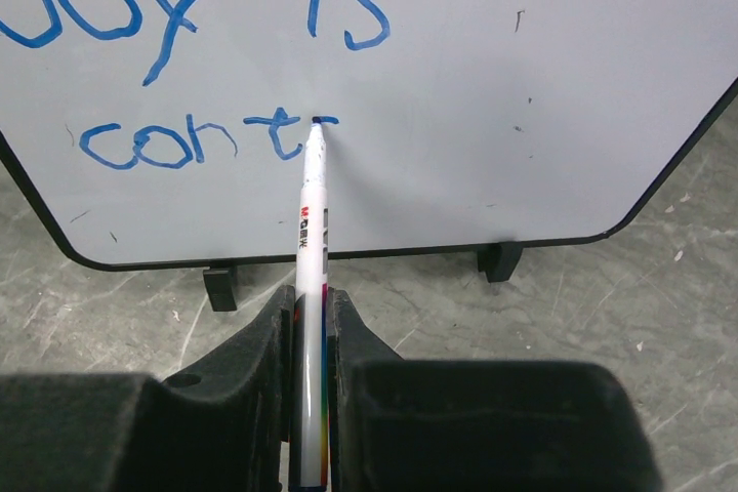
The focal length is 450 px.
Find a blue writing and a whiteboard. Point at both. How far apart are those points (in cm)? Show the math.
Blue writing: at (280, 120), depth: about 17.1 cm
Whiteboard: at (518, 108), depth: about 17.7 cm
Difference in the image plane: about 9.4 cm
Depth difference = 17.7 - 17.1 = 0.6 cm
Total distance = sqrt(difference in the image plane^2 + depth difference^2) = sqrt(9.4^2 + 0.6^2) = 9.4 cm
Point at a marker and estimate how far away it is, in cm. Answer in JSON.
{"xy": [310, 353], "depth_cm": 9.0}
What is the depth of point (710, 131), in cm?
30.3
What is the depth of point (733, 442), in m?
0.296
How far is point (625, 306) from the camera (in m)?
0.290
